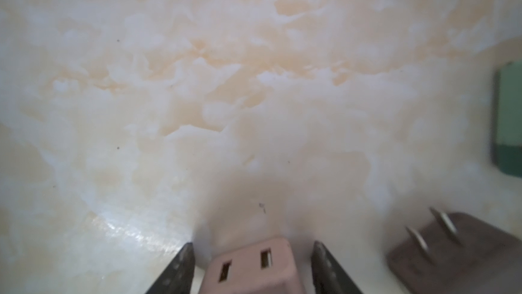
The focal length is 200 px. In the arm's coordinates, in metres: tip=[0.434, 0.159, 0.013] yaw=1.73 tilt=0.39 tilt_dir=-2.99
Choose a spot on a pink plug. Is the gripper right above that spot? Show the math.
Pink plug: at (252, 285)
Going straight down, the gripper lands at: (256, 261)
Offset right in the picture: about -0.002 m
Offset up in the picture: about 0.009 m (as if seen from straight overhead; perspective puts the point's pixel below the landing spot)
Picture right, in the arm's axes = (cos(yaw), sin(yaw)) = (cos(1.73), sin(1.73)) = (-0.159, 0.987)
Picture up, in the arm's axes = (-sin(yaw), cos(yaw)) = (-0.987, -0.159)
Move = offset right * picture right + offset up * picture up = -0.002 * (-0.159, 0.987) + 0.009 * (-0.987, -0.159) = (-0.009, -0.003) m
Target = tip + move = (0.434, 0.159) + (-0.009, -0.003) = (0.425, 0.156) m
Distance to move = sqrt((-0.009)^2 + (-0.003)^2) = 0.009 m
Lined up (within 0.02 m)? 0.009 < 0.02, so yes
